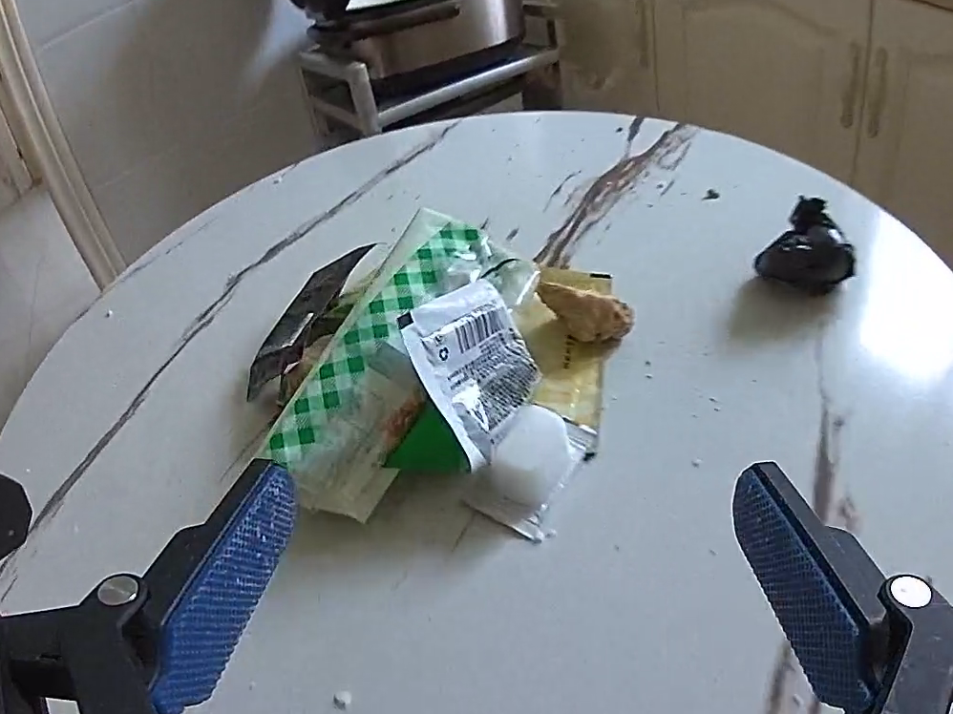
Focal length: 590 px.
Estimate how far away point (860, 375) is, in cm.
21.4
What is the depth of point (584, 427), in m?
0.22
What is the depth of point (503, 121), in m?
0.46
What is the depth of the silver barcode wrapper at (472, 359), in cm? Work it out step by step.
Real size ≈ 4.9 cm
Edge pixels: (438, 298), (507, 422)
Size in the image = √((507 - 438)² + (422 - 298)²) = 142 px
Distance = focal length · real size / size in the image = 590 · 4.9 / 142 = 20.4 cm
